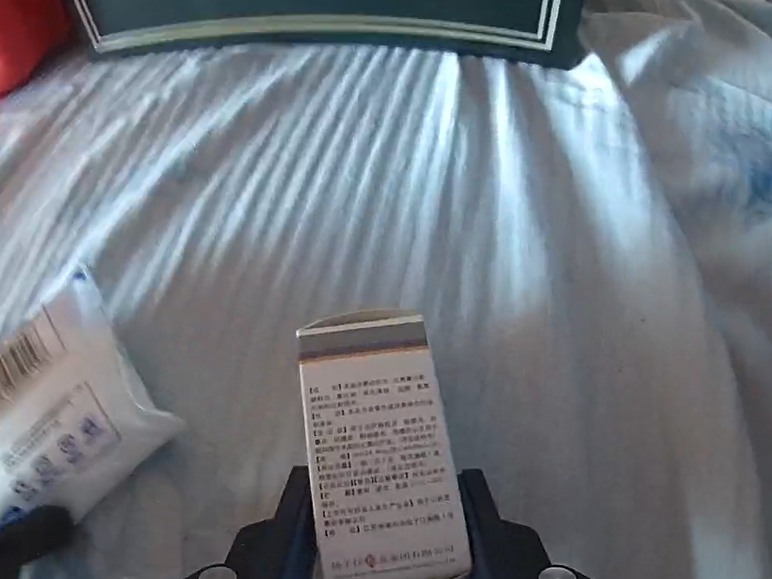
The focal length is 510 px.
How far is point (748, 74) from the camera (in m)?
0.210
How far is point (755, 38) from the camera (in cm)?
22.5
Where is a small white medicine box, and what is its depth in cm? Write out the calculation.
Pixel: (377, 438)
Edges: (309, 466), (449, 441)
Span in pixels = √((449 − 309)² + (466 − 441)²) = 142 px
Physical span ≈ 2.9 cm
Distance = focal length × physical span / span in pixels = 510 × 2.9 / 142 = 10.4 cm
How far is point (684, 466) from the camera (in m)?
0.117
